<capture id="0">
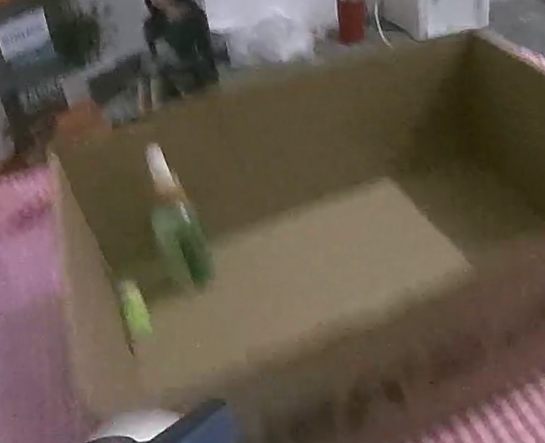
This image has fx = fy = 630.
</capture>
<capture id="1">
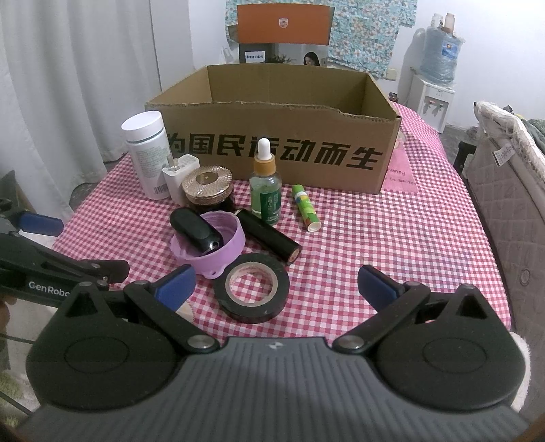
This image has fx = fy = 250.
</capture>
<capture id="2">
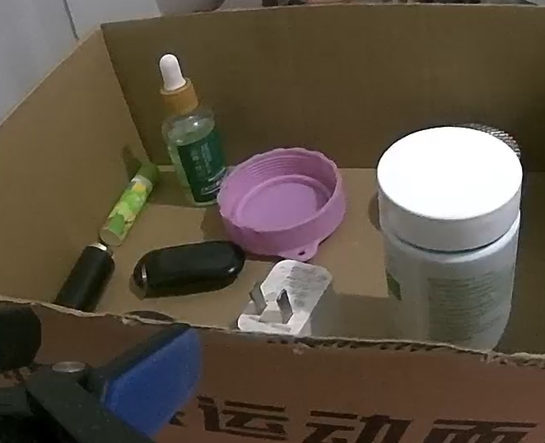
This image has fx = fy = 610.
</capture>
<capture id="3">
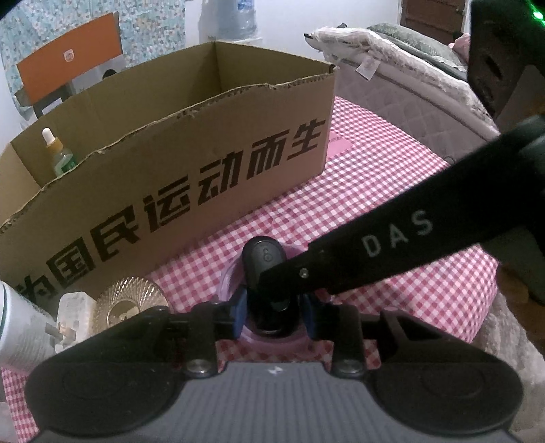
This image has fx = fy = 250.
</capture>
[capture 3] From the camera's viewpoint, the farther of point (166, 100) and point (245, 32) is point (245, 32).
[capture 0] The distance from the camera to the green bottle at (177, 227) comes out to 384 millimetres.
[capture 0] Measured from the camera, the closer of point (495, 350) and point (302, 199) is point (495, 350).
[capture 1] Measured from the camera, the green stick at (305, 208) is 264 millimetres away.
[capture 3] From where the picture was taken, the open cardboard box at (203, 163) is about 148 millimetres away.
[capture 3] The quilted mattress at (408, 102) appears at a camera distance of 484 millimetres.
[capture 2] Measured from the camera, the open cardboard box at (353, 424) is 197 millimetres away.
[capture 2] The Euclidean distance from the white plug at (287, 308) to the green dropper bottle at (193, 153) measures 149 millimetres.
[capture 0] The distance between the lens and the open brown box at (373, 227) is 431 millimetres.
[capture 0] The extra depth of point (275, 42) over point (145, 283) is 1332 millimetres.
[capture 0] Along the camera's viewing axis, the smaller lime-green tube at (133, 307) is 394 millimetres out.
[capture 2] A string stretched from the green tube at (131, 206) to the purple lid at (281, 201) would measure 102 millimetres.
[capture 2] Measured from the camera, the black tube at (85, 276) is 353 millimetres away.
